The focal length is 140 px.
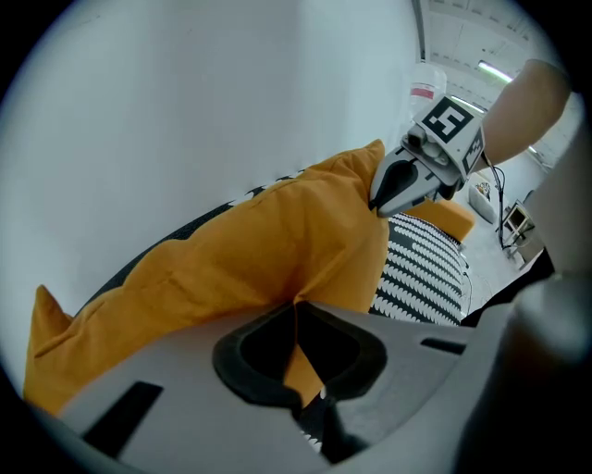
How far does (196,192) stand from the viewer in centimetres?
18.3

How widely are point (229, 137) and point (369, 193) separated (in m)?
0.23

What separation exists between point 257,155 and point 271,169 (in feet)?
0.15

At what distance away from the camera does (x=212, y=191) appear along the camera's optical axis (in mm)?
202

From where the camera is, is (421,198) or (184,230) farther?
(184,230)

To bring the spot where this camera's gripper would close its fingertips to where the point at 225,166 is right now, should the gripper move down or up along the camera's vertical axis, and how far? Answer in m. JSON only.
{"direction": "up", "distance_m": 0.163}

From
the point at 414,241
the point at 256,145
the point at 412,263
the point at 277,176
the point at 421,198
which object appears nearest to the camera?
the point at 421,198

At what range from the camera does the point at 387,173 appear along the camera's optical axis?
0.18 m

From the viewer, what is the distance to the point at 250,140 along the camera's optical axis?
0.668ft

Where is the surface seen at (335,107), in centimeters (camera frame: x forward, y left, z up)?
(30.0, -11.5, 35.2)

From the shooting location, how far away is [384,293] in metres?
0.38

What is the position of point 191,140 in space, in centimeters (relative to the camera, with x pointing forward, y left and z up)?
(14.1, 13.5, 12.6)

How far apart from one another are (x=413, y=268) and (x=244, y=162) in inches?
24.79

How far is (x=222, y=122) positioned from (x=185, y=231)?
0.17 m

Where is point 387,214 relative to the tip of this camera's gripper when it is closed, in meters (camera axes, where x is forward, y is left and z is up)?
(0.066, -0.124, 0.082)

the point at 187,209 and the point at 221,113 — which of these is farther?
the point at 187,209

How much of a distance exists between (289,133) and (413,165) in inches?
9.17

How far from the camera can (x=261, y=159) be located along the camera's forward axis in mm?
240

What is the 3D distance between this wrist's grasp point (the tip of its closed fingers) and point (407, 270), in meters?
0.53

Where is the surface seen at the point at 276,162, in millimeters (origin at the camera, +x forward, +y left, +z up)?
(269, 36, 149)

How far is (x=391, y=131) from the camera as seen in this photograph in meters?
0.83

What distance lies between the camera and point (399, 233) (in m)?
0.57

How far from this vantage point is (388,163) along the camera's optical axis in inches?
7.01

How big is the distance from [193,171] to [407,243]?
2.452ft

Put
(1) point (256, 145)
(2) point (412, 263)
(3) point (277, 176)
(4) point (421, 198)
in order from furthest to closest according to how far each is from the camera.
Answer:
(2) point (412, 263) → (3) point (277, 176) → (1) point (256, 145) → (4) point (421, 198)

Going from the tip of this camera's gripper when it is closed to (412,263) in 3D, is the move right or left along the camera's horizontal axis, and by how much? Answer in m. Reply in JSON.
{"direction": "right", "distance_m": 0.456}

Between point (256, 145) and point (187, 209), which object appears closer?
point (187, 209)
